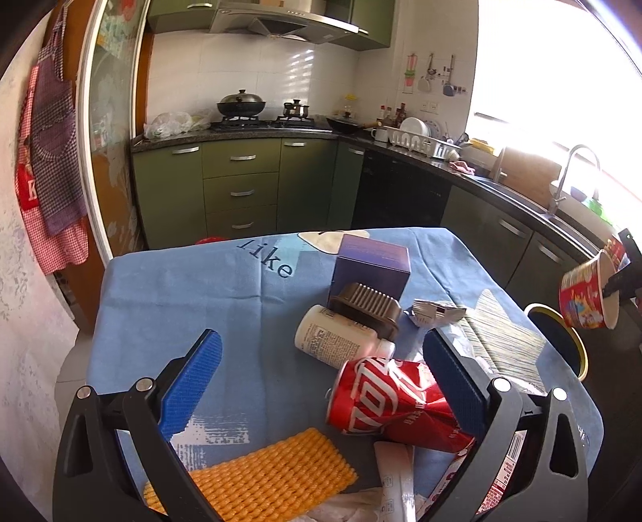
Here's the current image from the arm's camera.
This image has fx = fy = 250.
1. which one closer to camera, the spot at pixel (303, 127) or the spot at pixel (346, 393)? Answer in a sentence.
Weighing the spot at pixel (303, 127) against the spot at pixel (346, 393) for camera distance, the nearer is the spot at pixel (346, 393).
2. How far back from the lens is the spot at pixel (455, 77) (millimetres)? Roughly is fine. Answer in a sentence.
The spot at pixel (455, 77) is at a depth of 1065 mm.
3. Relative to the camera, is the spot at pixel (424, 235) nearer than the spot at pixel (221, 105)?
Yes
4. Where along the depth axis is the spot at pixel (185, 87), counting from the camera (millimetres)? Roughly is fine. Answer in a sentence.
The camera depth at the spot at pixel (185, 87) is 1188 mm.
5. Is distance camera to the spot at pixel (159, 161) smaller than 540 mm?
No
6. What's the length of the vector from the spot at pixel (346, 393) to the spot at pixel (221, 105) (millimetres)? Roughly is fine. Answer in a sentence.
From the spot at pixel (346, 393) to the spot at pixel (221, 105) it is 1615 mm.
7. How much is the distance from the spot at pixel (303, 127) to the spot at pixel (455, 77) (millimetres)? Roughly is fine. Answer in a sentence.
From the spot at pixel (303, 127) to the spot at pixel (455, 77) it is 1099 mm.
8. Length of the straight line joining the spot at pixel (159, 161) and the spot at pixel (185, 87) (millimetres)? Roughly is fine. Answer in a sentence.
The spot at pixel (159, 161) and the spot at pixel (185, 87) are 700 mm apart.
